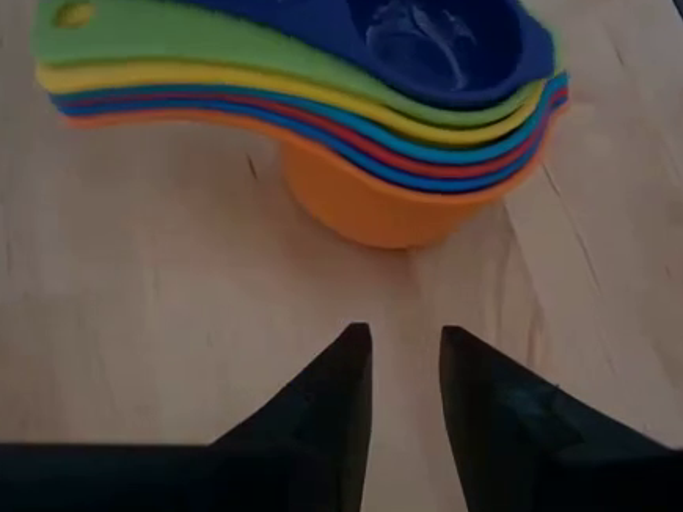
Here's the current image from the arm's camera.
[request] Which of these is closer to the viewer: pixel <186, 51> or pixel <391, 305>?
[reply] pixel <186, 51>
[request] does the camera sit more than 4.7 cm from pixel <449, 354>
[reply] yes
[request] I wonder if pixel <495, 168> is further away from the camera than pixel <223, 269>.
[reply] no
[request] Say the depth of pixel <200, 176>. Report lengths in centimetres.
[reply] 18 cm
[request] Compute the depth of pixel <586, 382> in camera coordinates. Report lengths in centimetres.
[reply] 18 cm
